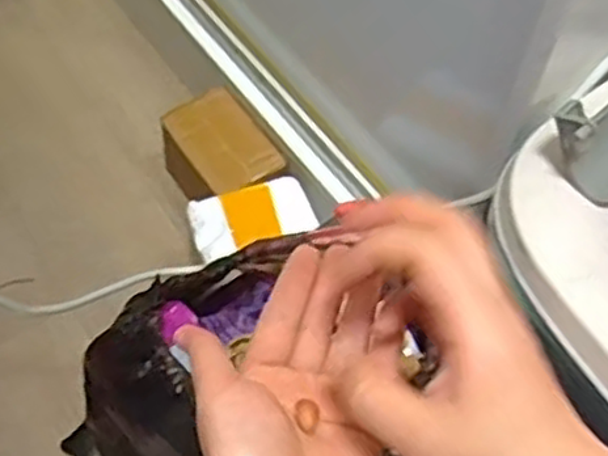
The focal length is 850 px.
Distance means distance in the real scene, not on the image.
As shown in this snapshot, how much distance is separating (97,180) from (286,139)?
0.770 feet

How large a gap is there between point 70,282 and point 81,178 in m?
0.126

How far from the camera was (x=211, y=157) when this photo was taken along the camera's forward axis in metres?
0.855

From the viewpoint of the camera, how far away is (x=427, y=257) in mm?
317

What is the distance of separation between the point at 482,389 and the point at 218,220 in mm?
506

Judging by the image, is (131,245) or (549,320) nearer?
(549,320)

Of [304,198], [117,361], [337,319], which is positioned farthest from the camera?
[304,198]

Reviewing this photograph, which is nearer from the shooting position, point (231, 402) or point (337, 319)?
point (231, 402)

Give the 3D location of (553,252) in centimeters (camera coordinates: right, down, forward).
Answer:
(12.6, 1.2, 44.7)

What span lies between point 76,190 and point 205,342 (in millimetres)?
593

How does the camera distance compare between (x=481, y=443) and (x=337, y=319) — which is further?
(x=337, y=319)

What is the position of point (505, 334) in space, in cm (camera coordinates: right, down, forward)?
(7.3, 3.9, 32.1)

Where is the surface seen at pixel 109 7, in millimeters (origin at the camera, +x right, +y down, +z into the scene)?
(-253, -288, 1078)

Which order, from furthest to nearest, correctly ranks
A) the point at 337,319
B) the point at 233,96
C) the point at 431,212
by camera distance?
1. the point at 233,96
2. the point at 337,319
3. the point at 431,212

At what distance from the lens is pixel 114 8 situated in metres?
1.076

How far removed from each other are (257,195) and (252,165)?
0.054m

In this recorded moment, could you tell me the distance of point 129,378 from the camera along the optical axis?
21.46 inches

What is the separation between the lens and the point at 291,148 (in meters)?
0.848

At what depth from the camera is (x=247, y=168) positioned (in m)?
0.848

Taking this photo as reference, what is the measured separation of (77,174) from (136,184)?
6.8 centimetres

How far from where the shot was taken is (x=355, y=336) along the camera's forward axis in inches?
15.43

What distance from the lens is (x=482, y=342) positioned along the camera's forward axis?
1.027ft

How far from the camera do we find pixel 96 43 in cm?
104.5
